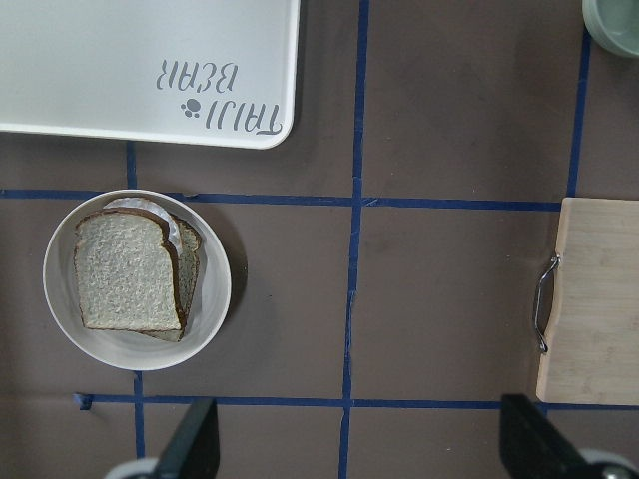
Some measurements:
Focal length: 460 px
To be level with the plate at (125, 349), the gripper must still advance 35 centimetres.
To point right at the bread at (125, 256), I need to shift 21 centimetres left and 1 centimetre up.
Measured against the claw, the plate at (125, 349) lies left.
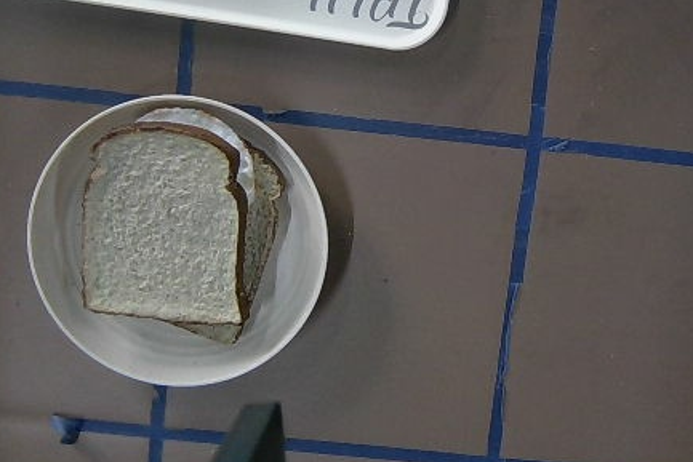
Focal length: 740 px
To be level with the plate at (149, 350), the gripper must still advance 34 centimetres.
Measured against the claw, the plate at (149, 350) lies left.
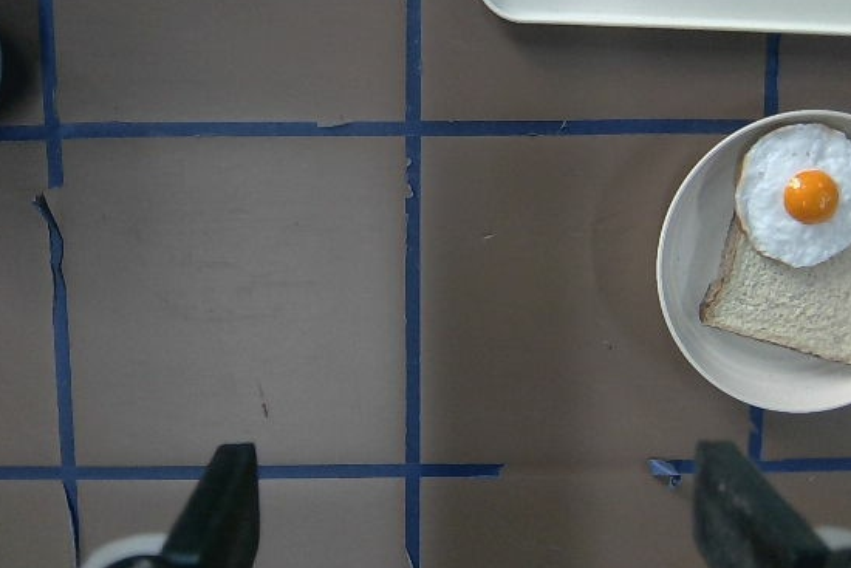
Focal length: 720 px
To be level with the bread, the gripper must still advance 31 centimetres.
Measured against the claw, the bread lies right.
